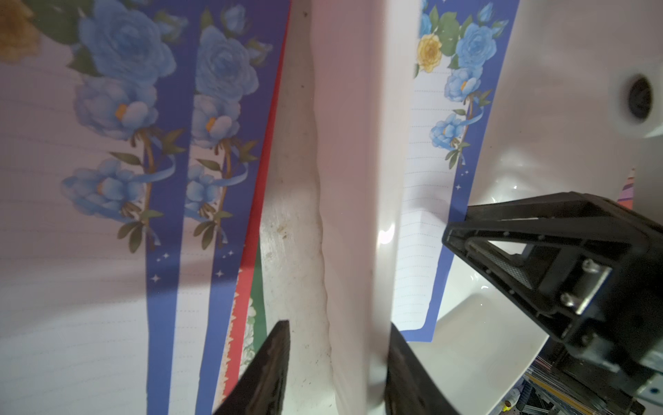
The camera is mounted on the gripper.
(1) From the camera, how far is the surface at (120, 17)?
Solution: Estimated at 0.070 metres.
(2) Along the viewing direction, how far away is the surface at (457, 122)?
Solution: Around 0.148 metres.
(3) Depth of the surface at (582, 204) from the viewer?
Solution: 0.143 metres.
